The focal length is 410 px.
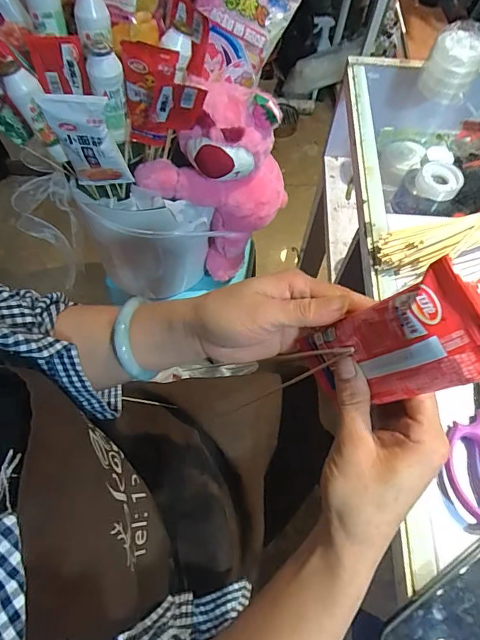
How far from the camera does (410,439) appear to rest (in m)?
0.24

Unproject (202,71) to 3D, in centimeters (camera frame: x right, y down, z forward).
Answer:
(-4.9, -32.8, 54.6)

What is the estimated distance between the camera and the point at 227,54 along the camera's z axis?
0.55m

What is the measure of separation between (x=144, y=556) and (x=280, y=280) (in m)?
0.26

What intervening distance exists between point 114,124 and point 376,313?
42.7 centimetres

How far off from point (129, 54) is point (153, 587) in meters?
0.54

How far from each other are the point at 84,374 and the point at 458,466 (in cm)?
32.6

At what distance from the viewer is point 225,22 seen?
0.52 meters

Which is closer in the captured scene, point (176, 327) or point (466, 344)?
point (466, 344)

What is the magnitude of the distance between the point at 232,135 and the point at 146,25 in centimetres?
16.0

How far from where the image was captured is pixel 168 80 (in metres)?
0.47

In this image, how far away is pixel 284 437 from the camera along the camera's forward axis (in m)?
0.67

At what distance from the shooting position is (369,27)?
4.866 ft

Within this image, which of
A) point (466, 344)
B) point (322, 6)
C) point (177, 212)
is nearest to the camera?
point (466, 344)

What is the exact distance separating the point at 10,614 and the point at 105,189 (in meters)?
0.52

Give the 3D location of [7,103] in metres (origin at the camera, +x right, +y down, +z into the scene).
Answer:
(-0.303, -0.281, 0.540)

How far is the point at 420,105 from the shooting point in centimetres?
64.5

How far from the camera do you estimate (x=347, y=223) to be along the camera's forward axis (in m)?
0.69

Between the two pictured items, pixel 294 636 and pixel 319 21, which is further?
pixel 319 21

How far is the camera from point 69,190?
1.970ft

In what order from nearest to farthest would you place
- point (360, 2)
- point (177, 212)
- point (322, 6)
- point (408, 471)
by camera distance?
point (408, 471), point (177, 212), point (360, 2), point (322, 6)

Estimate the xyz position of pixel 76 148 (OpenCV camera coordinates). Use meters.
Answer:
(-0.194, -0.204, 0.493)
